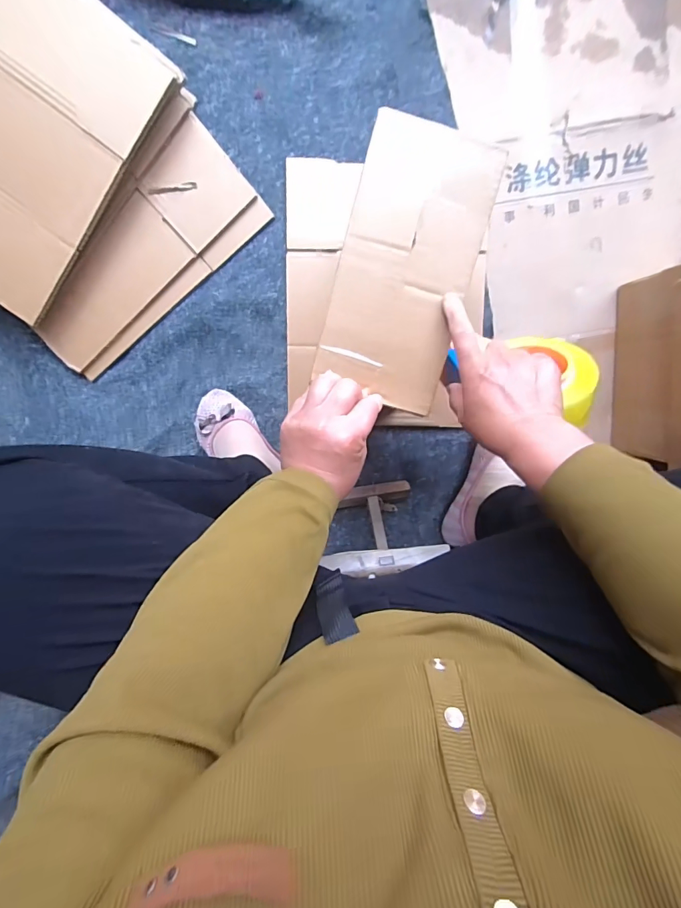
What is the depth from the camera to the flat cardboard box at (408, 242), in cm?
41.1
